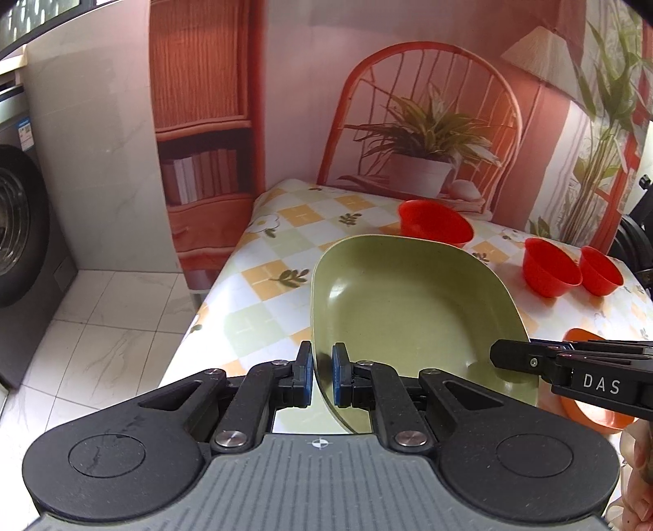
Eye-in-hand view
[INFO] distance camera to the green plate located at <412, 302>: 20 centimeters.
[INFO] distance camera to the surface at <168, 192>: 56 centimeters.
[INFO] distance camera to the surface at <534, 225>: 66 centimeters.
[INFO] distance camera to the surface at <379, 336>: 18 centimeters.
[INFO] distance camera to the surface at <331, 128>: 53 centimeters.
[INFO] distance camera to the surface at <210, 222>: 64 centimeters.
